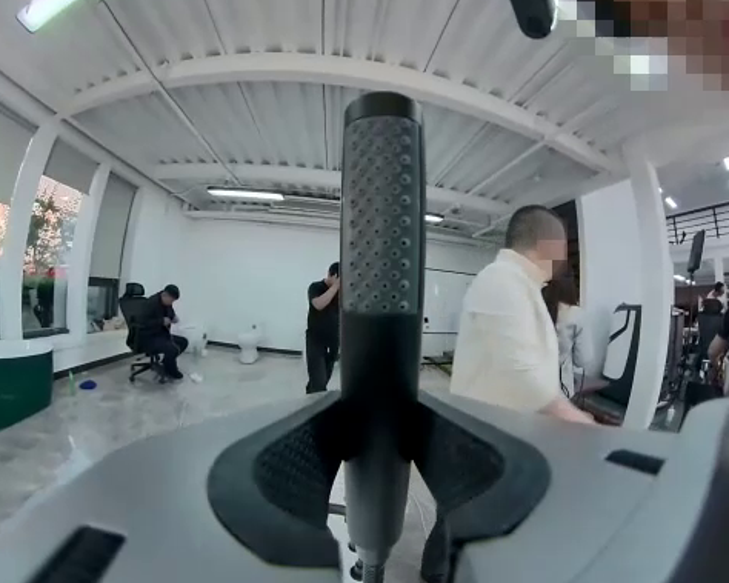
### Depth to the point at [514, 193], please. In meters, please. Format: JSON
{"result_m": 2.79}

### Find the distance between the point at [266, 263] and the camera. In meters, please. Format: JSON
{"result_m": 4.25}

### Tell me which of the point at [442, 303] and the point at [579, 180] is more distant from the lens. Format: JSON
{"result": "point at [442, 303]"}

